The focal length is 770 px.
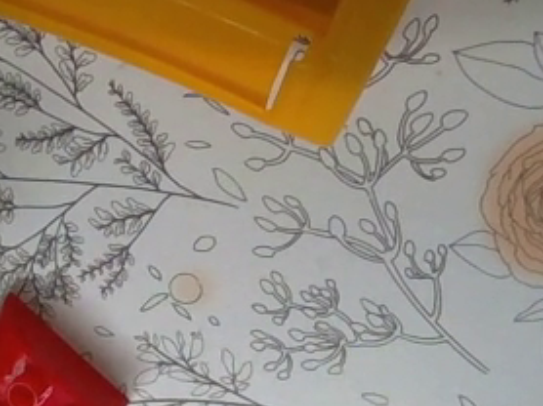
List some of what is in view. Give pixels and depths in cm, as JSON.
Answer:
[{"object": "floral worktop", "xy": [352, 338], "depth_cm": 20.4}]

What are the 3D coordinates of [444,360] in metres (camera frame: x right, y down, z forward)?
(0.044, 0.041, 0.202)

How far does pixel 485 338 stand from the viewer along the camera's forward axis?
0.20 m

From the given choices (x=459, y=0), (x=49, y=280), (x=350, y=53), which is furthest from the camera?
(x=49, y=280)

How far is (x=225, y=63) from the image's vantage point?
15.9 cm

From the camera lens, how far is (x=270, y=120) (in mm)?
164

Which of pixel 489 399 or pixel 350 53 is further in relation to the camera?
pixel 489 399

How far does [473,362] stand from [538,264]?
2.9 centimetres

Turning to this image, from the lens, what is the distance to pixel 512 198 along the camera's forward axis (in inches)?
7.62

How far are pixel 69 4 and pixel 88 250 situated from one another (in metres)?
0.07

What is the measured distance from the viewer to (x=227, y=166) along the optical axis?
0.20m

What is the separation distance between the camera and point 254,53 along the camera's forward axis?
15.5cm

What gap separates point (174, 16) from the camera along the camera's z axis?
154 millimetres

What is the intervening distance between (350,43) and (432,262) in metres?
0.08

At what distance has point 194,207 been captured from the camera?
203mm

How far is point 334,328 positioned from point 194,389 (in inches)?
1.71

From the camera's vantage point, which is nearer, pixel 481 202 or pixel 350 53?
pixel 350 53

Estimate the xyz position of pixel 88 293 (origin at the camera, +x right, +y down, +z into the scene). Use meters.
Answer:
(-0.052, 0.026, 0.210)
